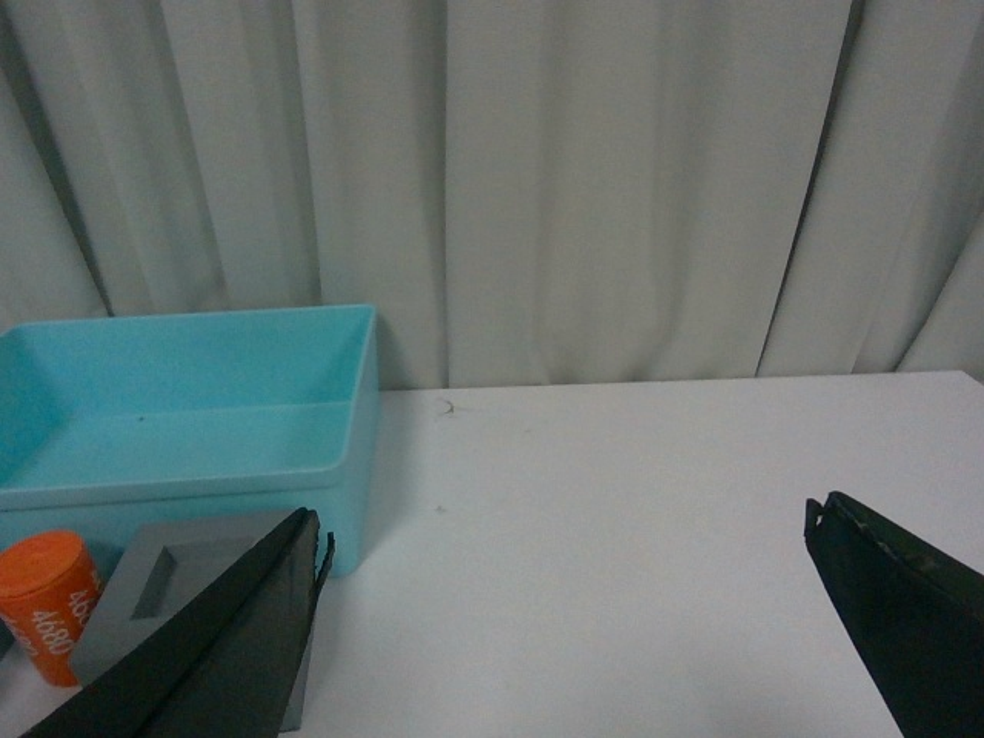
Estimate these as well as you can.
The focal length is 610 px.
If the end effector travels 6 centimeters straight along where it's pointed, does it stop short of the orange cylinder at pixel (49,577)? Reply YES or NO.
YES
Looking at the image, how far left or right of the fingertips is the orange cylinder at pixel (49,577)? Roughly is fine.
24 centimeters left
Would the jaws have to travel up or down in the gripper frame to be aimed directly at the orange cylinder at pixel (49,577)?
down
